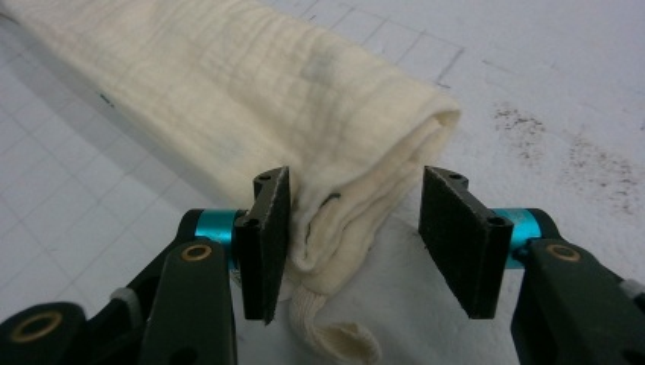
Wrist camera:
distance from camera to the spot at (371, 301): 9.8 centimeters.
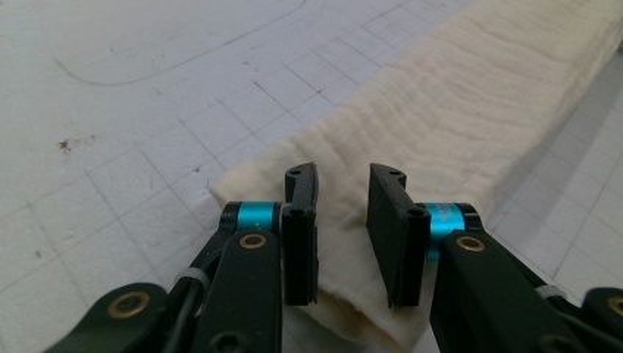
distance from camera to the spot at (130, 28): 16.6 centimeters.
